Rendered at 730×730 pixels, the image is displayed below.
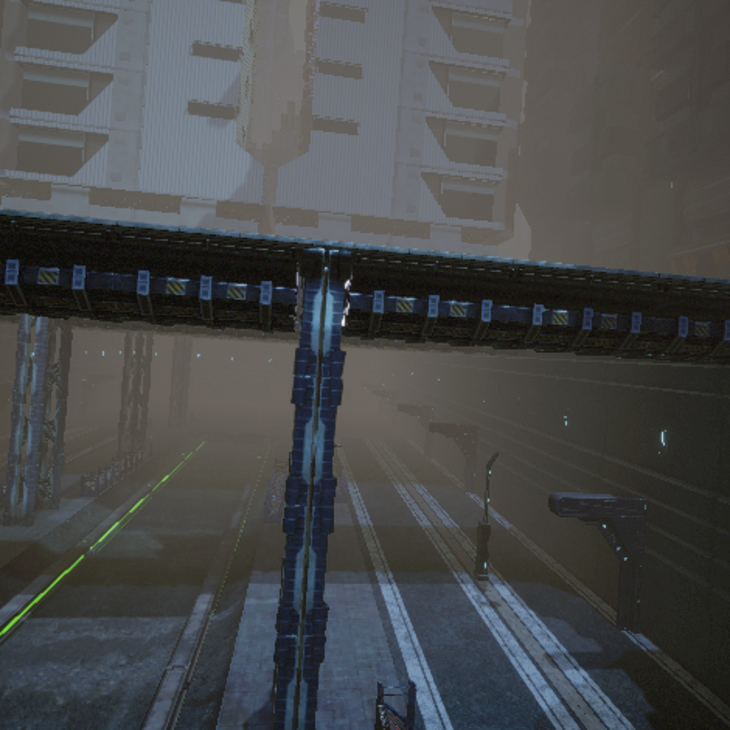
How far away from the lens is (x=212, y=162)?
49718mm

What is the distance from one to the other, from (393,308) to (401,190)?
4390cm

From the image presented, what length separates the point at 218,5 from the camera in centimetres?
4924

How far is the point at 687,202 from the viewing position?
36.3m

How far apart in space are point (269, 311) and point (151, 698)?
12.7 m

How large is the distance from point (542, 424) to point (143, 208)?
150ft

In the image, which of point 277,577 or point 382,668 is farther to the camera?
point 277,577

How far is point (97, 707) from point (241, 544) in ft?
40.1

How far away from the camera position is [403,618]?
737 inches

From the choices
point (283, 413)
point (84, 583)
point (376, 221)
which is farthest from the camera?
point (283, 413)

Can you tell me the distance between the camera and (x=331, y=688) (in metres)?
14.7

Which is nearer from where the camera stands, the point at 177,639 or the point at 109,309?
the point at 109,309

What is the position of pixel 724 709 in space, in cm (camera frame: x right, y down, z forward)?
(1053, 1002, 1478)

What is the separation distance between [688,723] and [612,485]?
8.31 metres

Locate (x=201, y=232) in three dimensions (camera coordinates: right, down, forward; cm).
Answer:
(-350, -287, 1060)

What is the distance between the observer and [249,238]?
10.7 metres

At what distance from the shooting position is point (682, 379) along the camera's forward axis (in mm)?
17059

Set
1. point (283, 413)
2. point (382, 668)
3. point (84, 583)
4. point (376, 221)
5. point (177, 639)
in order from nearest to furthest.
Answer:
point (382, 668) → point (177, 639) → point (84, 583) → point (376, 221) → point (283, 413)

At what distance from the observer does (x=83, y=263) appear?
11.2 m

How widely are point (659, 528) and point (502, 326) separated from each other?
1143 centimetres

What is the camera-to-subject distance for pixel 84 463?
38.1m

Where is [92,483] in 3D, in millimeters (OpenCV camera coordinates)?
(-16690, 7197, 31155)

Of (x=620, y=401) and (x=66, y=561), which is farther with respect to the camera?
(x=66, y=561)
